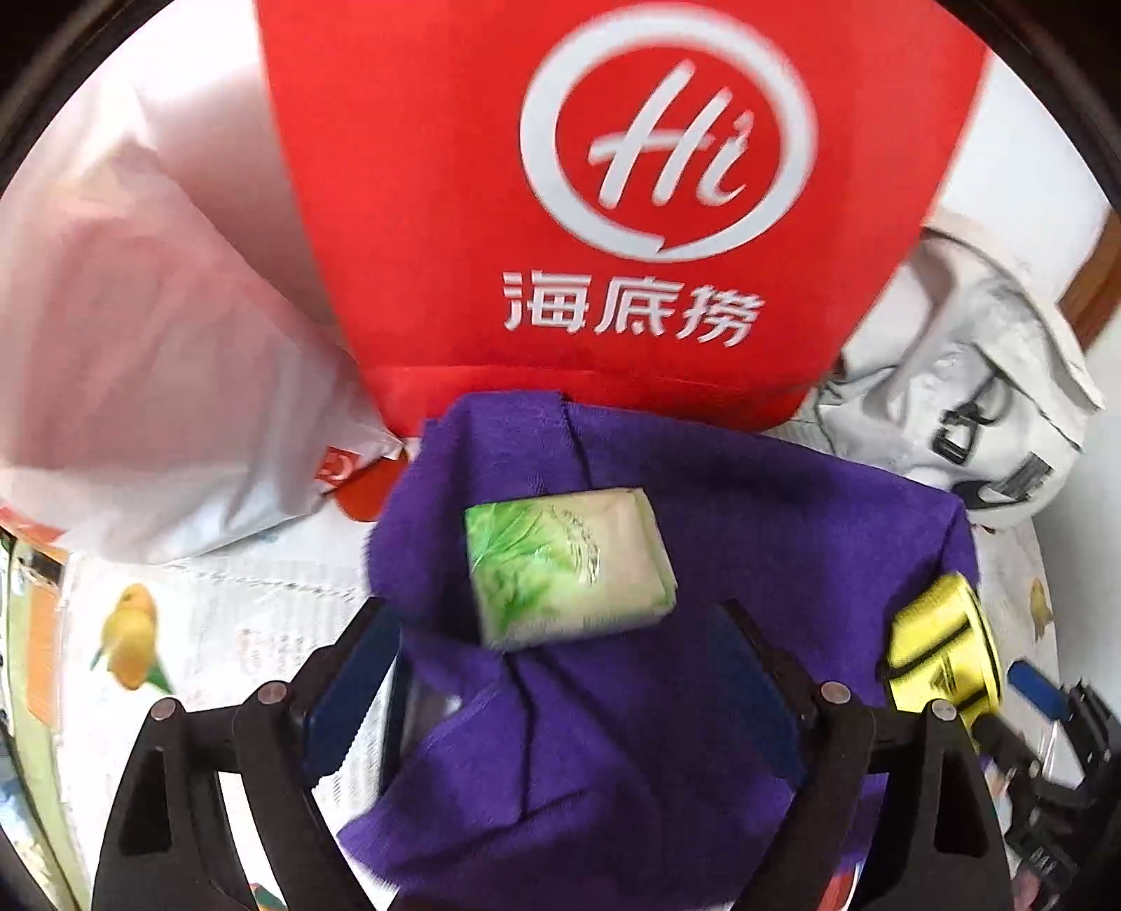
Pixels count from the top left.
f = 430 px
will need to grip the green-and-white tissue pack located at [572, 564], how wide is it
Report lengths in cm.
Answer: about 7.6 centimetres
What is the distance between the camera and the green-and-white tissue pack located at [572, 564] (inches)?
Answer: about 6.1 inches
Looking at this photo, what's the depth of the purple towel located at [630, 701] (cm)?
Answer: about 16.1 centimetres
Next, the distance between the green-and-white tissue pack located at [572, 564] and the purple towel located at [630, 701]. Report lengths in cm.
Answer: about 6.6 centimetres
